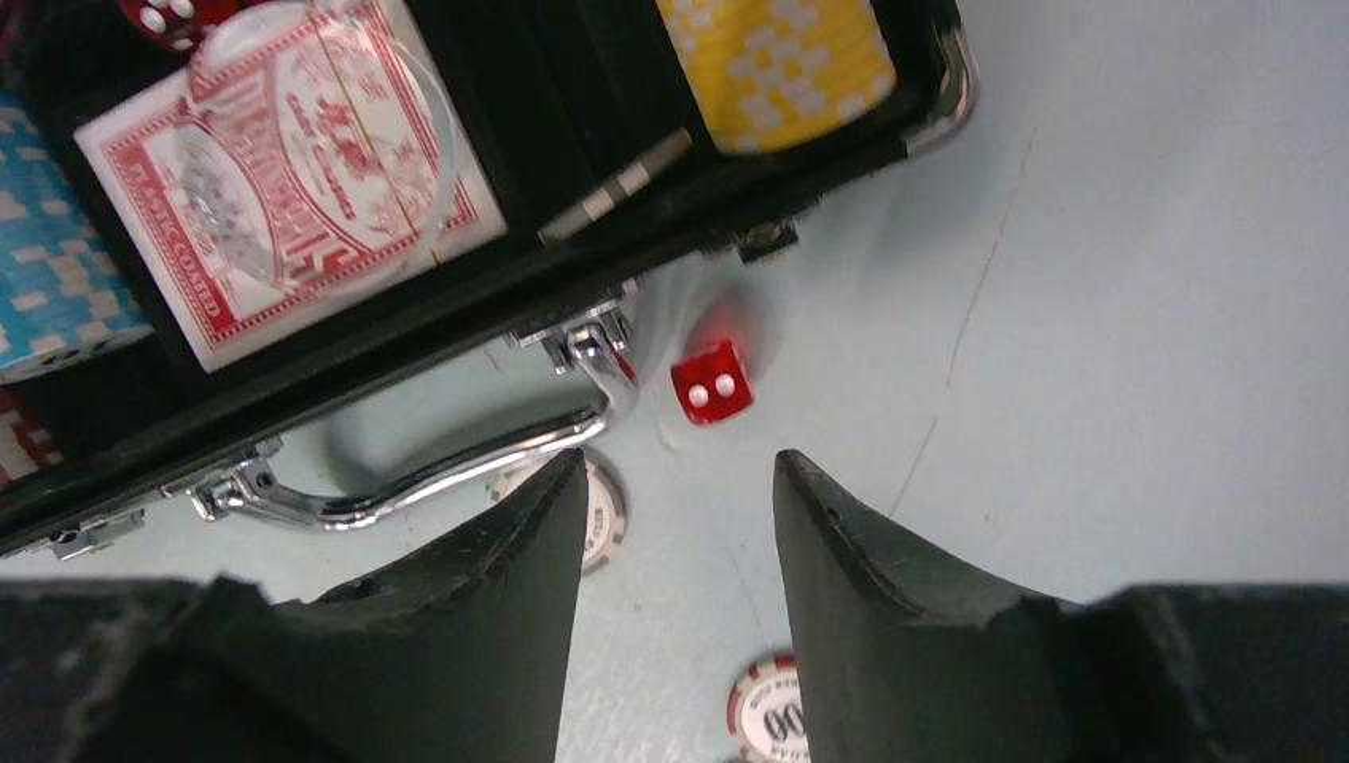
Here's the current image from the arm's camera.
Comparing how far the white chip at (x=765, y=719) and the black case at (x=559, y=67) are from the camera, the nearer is the black case.
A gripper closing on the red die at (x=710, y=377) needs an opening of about 1.8cm.
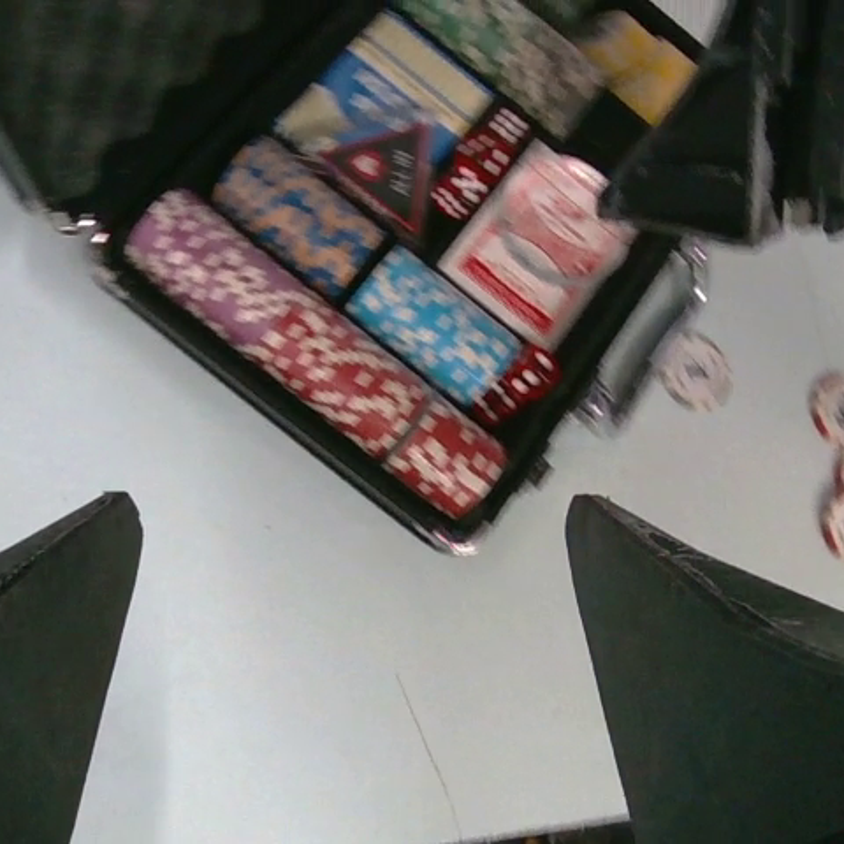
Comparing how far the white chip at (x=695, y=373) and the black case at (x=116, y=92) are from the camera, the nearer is the black case.
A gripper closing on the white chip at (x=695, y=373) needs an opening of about 4.1cm.
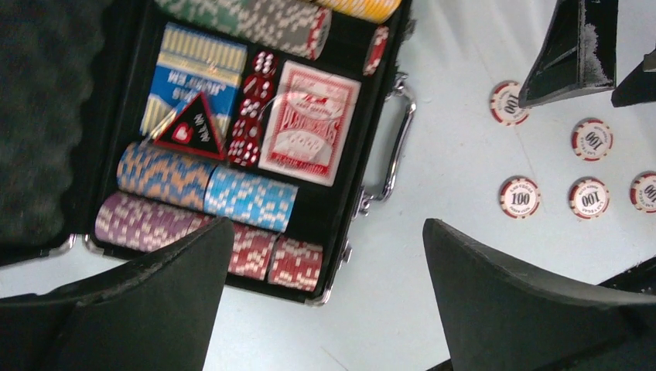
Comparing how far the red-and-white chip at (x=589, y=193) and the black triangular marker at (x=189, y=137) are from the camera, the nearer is the black triangular marker.
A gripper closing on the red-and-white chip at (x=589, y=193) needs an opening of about 4.1cm.
